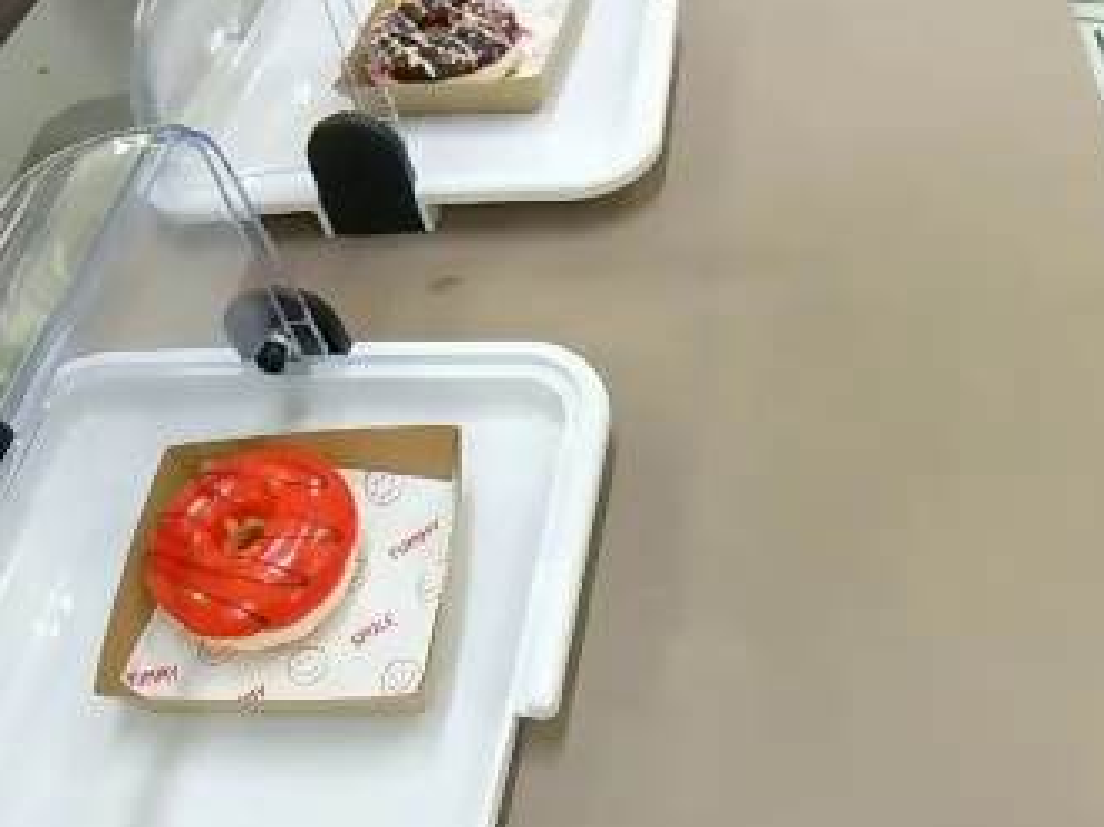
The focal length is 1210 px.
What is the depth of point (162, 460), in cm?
54.6
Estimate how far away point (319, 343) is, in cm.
54.9
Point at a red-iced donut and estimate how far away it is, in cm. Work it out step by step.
Location: (259, 544)
Opposite edges: (152, 549), (356, 549)
Apparent size = 356 − 152 = 204 px
True size ≈ 8.7 cm
Depth = focal length × true size / apparent size = 1210 × 8.7 / 204 = 51.6 cm
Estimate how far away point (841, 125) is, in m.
0.61
